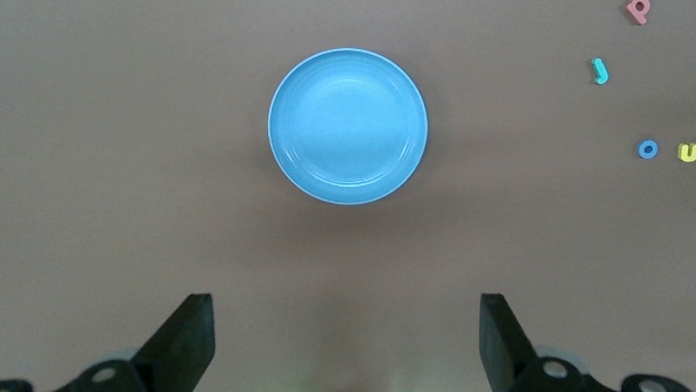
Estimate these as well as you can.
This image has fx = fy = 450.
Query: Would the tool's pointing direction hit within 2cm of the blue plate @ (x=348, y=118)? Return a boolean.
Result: false
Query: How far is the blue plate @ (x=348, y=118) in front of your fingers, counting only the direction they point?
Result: 16.5in
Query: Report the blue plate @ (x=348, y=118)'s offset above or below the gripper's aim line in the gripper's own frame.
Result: up: 1.7in
